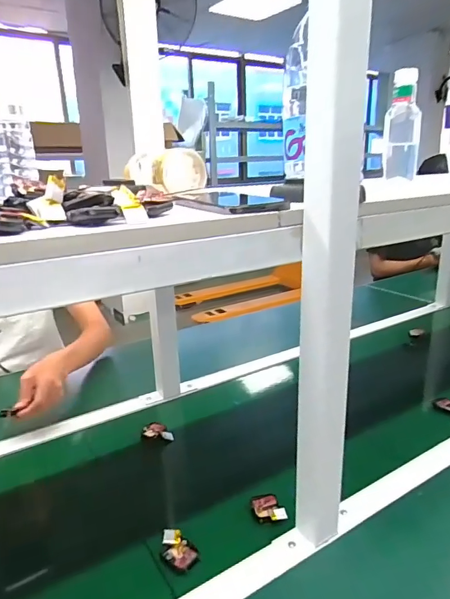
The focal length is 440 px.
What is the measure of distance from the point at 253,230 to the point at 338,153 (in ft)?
0.343

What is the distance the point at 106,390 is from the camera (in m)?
1.102

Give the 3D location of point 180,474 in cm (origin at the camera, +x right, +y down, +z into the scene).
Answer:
(-9.9, 38.8, 97.0)

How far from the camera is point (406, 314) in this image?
1.396 m

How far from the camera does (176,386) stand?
0.886 m

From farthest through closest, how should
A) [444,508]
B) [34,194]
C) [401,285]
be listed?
[401,285] > [444,508] > [34,194]

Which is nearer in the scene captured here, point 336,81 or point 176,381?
point 336,81

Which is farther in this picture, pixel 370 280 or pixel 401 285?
pixel 370 280

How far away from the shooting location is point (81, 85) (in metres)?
2.523

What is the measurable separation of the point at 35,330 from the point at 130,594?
2.322 feet

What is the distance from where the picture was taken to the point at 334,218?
0.425 meters

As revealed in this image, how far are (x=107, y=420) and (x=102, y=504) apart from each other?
48.4 cm

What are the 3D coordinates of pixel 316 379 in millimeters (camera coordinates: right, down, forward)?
(102, 88, 484)

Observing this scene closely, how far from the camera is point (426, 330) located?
4.483 ft

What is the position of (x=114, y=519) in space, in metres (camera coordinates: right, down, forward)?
(-0.299, 0.596, 1.185)

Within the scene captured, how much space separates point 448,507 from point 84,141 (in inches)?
106.62

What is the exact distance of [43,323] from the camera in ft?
3.529

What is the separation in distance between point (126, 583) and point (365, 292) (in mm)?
1374

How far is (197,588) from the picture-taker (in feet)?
1.638

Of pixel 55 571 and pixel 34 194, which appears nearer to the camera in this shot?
pixel 34 194

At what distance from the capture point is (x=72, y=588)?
0.509 meters

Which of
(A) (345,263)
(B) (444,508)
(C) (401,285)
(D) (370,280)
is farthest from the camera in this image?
(D) (370,280)

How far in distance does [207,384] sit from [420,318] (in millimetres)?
817
